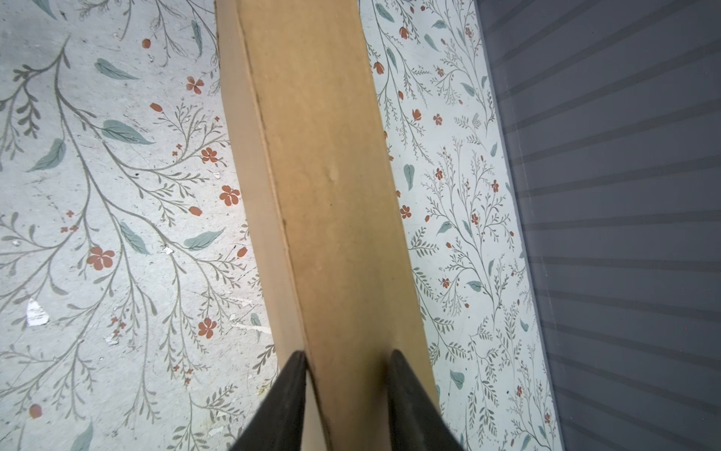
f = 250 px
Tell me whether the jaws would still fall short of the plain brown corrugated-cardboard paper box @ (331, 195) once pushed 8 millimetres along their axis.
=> yes
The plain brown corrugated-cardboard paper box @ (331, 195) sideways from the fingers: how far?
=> 4 millimetres to the left
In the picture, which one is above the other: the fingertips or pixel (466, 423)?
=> the fingertips
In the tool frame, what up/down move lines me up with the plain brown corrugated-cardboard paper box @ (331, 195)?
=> 55 millimetres up
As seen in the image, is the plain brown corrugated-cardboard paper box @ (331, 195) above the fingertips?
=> yes
